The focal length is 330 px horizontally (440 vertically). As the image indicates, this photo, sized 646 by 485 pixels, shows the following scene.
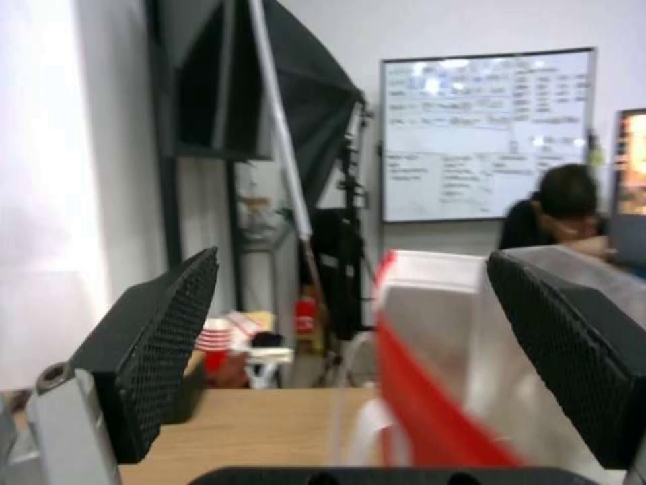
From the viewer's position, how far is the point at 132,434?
0.071m

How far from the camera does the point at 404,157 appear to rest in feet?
7.597

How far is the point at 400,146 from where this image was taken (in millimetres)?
2304

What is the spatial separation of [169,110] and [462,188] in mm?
2104

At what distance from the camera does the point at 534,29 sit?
7.503 ft

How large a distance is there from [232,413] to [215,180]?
0.732m

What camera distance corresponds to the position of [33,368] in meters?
0.700

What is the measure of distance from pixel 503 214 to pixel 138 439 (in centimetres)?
268.4

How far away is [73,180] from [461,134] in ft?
7.298

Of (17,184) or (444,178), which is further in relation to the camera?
(444,178)

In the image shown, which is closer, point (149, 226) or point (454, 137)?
point (149, 226)

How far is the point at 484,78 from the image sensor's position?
2220mm

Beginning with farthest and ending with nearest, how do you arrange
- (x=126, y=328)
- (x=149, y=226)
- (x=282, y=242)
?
(x=282, y=242), (x=149, y=226), (x=126, y=328)

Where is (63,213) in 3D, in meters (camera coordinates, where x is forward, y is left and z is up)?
(0.684, 0.561, 0.049)

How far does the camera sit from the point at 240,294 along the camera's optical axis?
1.400m

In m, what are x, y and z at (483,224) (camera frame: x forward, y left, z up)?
(2.568, -1.233, 0.113)

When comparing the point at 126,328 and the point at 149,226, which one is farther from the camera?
the point at 149,226

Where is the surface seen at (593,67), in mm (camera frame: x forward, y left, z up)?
(2217, -1816, 903)

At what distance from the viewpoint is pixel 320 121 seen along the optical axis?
4.009 ft

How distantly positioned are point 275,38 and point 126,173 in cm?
57.1

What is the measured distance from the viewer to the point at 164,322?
83 millimetres

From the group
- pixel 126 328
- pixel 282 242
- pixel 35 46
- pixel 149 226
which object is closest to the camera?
pixel 126 328

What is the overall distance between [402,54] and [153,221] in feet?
6.704
